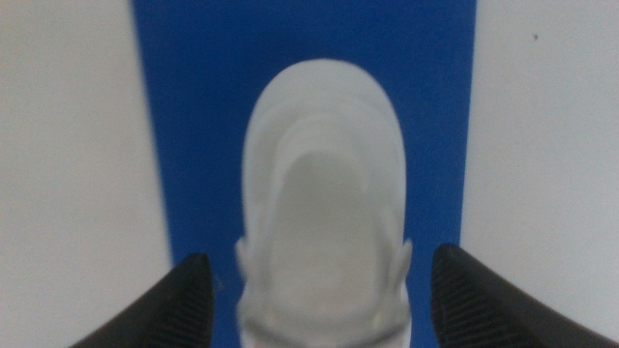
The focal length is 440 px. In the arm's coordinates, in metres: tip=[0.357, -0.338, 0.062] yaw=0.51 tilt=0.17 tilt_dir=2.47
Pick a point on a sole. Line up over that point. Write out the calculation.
Sole: at (324, 217)
Spot straight below the gripper: (328, 231)
Gap right in the image: about -0.002 m
Gap up in the image: about 0.005 m
Image right, in the arm's axes = (cos(yaw), sin(yaw)) = (cos(0.51), sin(0.51)) = (0.873, 0.488)
Image up, in the arm's axes = (-sin(yaw), cos(yaw)) = (-0.488, 0.873)
Move = gap right * image right + gap up * image up = -0.002 * (0.873, 0.488) + 0.005 * (-0.488, 0.873) = (-0.004, 0.003) m
Goal = tip + move = (0.357, -0.338) + (-0.004, 0.003) = (0.353, -0.335) m
Distance to move = sqrt((-0.004)^2 + 0.003^2) = 0.005 m
Lined up before moving (within 0.02 m)? 0.005 < 0.02, so yes
